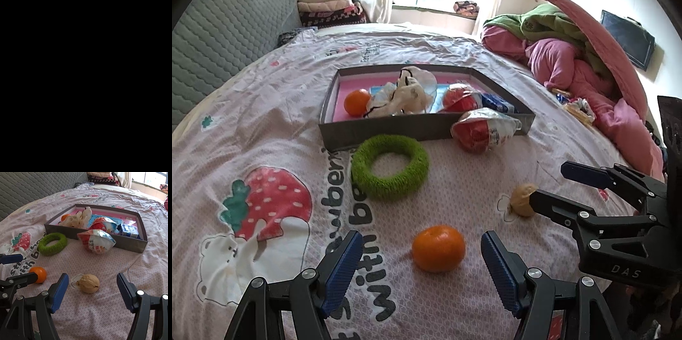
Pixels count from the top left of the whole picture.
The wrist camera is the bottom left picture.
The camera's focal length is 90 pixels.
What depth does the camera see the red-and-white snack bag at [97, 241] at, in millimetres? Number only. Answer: 171
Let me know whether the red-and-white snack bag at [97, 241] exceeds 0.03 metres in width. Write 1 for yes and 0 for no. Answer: 1
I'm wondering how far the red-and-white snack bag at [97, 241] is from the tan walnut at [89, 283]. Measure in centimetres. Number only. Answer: 7.7
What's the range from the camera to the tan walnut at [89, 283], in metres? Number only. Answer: 0.137
